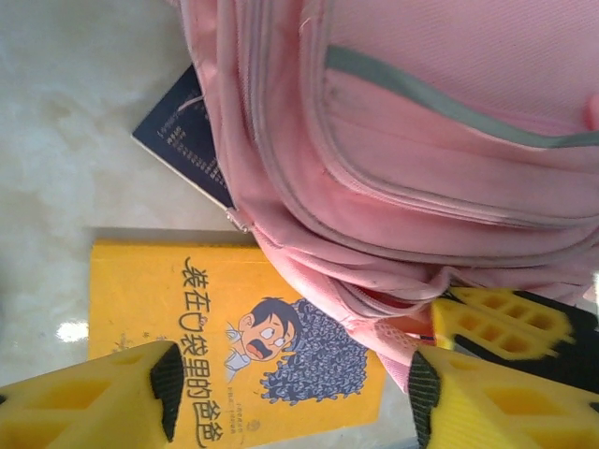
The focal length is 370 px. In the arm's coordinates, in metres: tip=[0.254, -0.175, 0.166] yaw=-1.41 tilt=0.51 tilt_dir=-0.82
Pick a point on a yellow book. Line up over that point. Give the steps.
Yellow book: at (215, 337)
Going straight down, the gripper lands at: (196, 245)
Offset right in the picture ≈ 0.009 m
Offset up in the picture ≈ -0.061 m
Picture right, in the arm's axes = (cos(yaw), sin(yaw)) = (cos(-1.41), sin(-1.41)) = (0.160, -0.987)
Picture up, in the arm's axes = (-sin(yaw), cos(yaw)) = (0.987, 0.160)
Move = offset right × picture right + offset up × picture up = 0.009 × (0.160, -0.987) + (-0.061) × (0.987, 0.160) = (-0.059, -0.019) m
Target = tip + move = (0.254, -0.175) + (-0.059, -0.019) = (0.195, -0.194) m
Distance to move = √((-0.059)² + (-0.019)²) = 0.062 m
Lined up before moving (within 0.02 m)? 0.062 ≥ 0.02, so no
